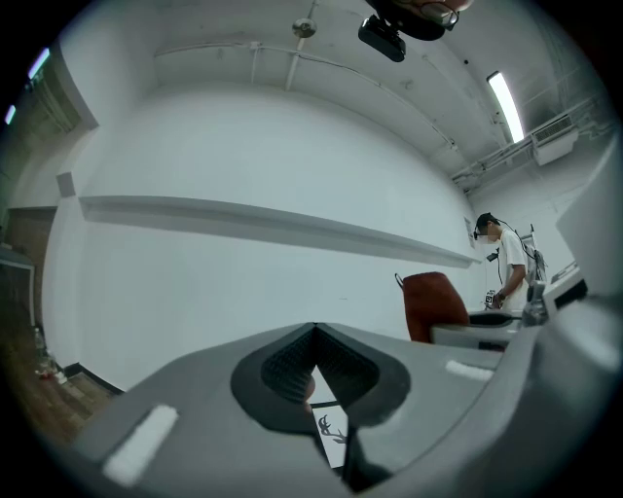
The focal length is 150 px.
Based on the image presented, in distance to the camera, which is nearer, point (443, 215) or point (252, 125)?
point (252, 125)

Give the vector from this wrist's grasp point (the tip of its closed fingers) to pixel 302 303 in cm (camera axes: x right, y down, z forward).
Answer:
(-7.5, 28.0, 74.7)

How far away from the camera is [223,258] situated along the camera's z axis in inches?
29.95

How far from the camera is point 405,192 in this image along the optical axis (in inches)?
48.47

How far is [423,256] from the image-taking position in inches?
52.41

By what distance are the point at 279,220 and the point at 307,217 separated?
17.7cm

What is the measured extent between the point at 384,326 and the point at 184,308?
1.370m

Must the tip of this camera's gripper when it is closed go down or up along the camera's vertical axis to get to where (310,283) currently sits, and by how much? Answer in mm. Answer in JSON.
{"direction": "down", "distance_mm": 161}

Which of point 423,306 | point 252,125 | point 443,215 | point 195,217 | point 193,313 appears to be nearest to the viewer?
point 423,306

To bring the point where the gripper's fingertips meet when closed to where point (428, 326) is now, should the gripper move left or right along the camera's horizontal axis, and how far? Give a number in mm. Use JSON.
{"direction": "right", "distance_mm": 130}

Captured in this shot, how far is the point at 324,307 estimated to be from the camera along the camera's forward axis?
89.7cm

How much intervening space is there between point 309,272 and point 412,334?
778mm

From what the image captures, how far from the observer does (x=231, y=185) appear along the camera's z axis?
2.335 feet

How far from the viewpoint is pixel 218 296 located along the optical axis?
71.1 centimetres

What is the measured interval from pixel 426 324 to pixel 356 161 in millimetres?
1268

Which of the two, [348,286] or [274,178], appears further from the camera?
[348,286]

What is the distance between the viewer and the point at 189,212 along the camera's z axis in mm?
732

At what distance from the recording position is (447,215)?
151.5cm

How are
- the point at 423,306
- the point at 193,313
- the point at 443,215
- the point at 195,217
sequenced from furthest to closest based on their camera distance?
the point at 443,215 → the point at 195,217 → the point at 193,313 → the point at 423,306

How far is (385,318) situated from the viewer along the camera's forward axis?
40.66 inches

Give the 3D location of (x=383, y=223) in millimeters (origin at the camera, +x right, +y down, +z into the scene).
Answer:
(514, -193, 1015)

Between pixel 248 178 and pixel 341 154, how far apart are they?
75.1cm

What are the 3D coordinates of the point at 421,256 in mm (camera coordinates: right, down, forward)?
(1106, 73, 1313)

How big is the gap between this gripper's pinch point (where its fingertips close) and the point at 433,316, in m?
0.138

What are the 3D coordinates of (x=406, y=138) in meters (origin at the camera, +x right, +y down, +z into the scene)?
(1.308, -1.562, 1.567)

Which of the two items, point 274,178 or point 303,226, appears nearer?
point 274,178

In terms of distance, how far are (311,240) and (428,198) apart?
1515mm
